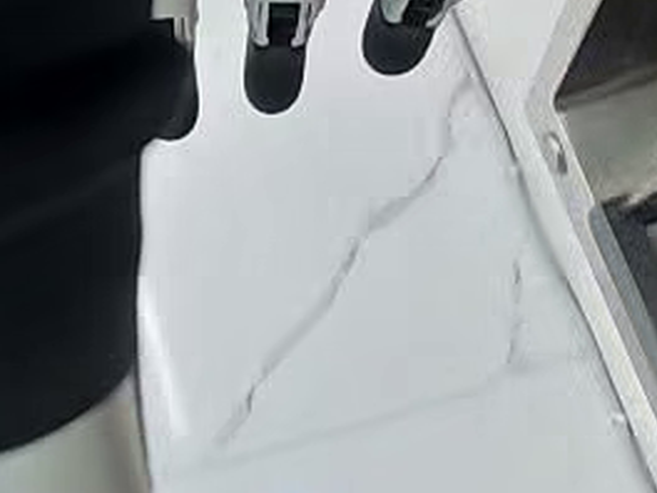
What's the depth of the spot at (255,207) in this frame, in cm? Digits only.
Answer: 63.1
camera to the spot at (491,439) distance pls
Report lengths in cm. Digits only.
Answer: 59.5
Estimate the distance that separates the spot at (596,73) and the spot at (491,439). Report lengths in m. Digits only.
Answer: 0.279
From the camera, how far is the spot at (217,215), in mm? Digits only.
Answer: 633
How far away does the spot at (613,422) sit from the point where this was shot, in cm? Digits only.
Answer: 59.0
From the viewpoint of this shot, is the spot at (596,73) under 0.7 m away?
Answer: Yes.
